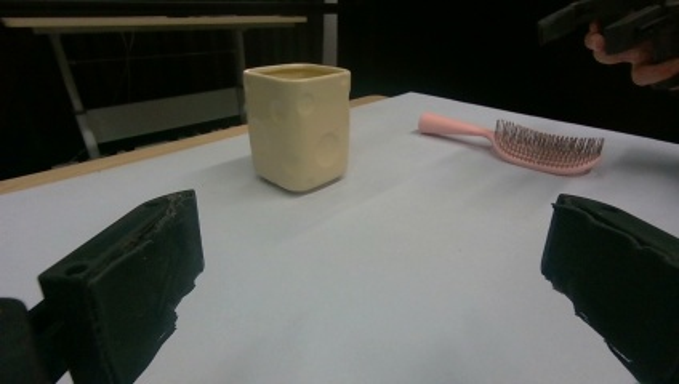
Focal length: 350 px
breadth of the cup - 9.9 centimeters
